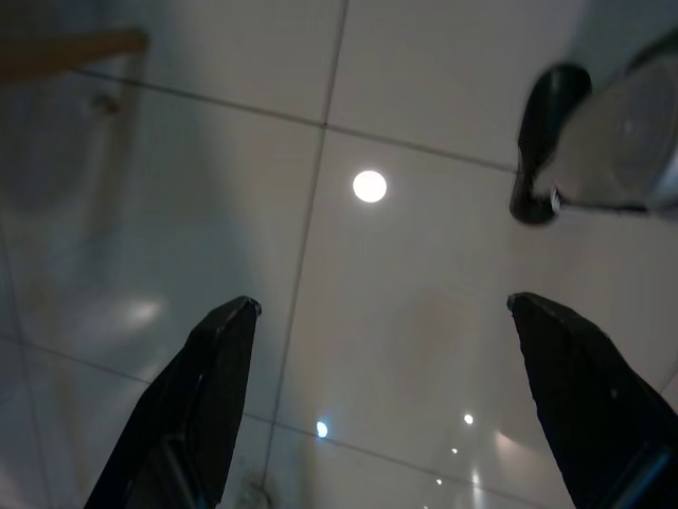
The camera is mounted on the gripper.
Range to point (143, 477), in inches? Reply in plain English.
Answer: Measured from the camera, point (143, 477) is 2.5 inches away.
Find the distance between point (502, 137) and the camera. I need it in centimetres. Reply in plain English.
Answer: The range from the camera to point (502, 137) is 53.7 centimetres.
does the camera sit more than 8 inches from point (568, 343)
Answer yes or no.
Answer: no
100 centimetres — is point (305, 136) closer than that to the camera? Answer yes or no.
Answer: yes
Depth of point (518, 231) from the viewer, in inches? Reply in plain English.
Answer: Seen from the camera, point (518, 231) lies at a depth of 23.2 inches.
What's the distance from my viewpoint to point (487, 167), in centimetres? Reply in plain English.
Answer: From the viewpoint of this photo, point (487, 167) is 55.7 centimetres away.
